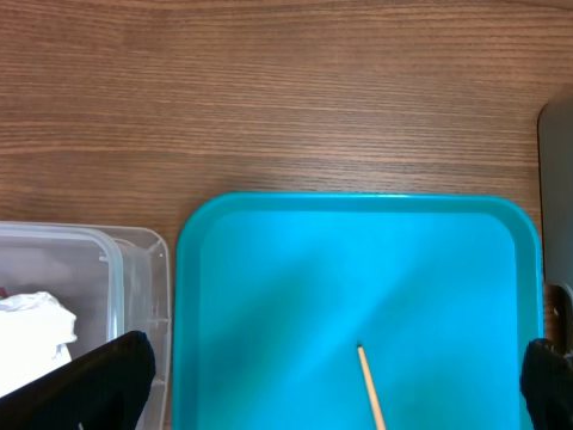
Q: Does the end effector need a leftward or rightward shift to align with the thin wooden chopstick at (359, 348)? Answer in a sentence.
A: To grasp the thin wooden chopstick at (359, 348), the jaws have to slide right.
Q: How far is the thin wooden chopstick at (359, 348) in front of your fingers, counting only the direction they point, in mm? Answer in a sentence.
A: Moving straight along its axis, the tool tip reaches the level of the thin wooden chopstick at (359, 348) after 167 mm.
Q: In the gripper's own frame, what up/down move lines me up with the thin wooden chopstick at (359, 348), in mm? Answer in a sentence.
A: The gripper's vertical error to the thin wooden chopstick at (359, 348), expressed in its own frame, is 166 mm down.
